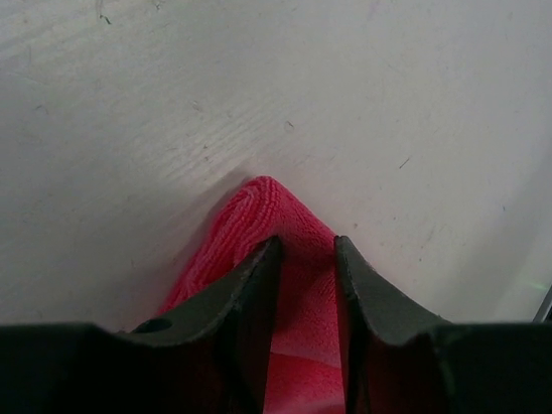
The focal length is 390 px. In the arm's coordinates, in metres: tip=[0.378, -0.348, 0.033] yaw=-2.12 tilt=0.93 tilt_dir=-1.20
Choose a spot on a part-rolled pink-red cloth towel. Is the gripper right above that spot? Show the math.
Part-rolled pink-red cloth towel: pixel (304, 369)
Spot straight below the gripper: (303, 239)
Error right in the picture ~ 0.001 m
Error up in the picture ~ -0.056 m
Picture right, in the arm's axes = (cos(yaw), sin(yaw)) = (cos(-2.12), sin(-2.12)) = (-0.522, -0.853)
Picture up, in the arm's axes = (-sin(yaw), cos(yaw)) = (0.853, -0.522)
Move = error right * picture right + error up * picture up = 0.001 * (-0.522, -0.853) + (-0.056) * (0.853, -0.522) = (-0.048, 0.028) m
Goal = tip + move = (0.378, -0.348) + (-0.048, 0.028) = (0.330, -0.320) m
Length of the move = sqrt((-0.048)**2 + 0.028**2) = 0.056 m
Lined up (within 0.02 m)? 0.056 >= 0.02, so no
